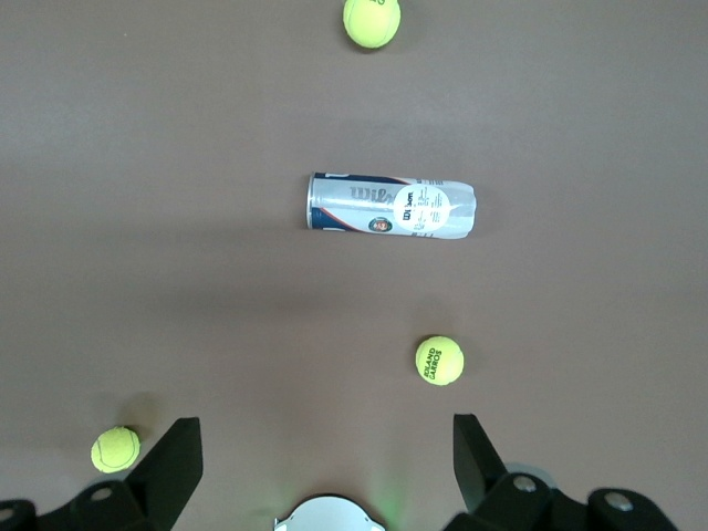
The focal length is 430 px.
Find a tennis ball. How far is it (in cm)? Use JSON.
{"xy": [372, 21], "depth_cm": 49.3}
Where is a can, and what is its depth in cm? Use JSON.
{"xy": [345, 201], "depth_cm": 53.0}
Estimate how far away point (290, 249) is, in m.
0.62
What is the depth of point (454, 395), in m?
0.67
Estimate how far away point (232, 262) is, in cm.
62.2
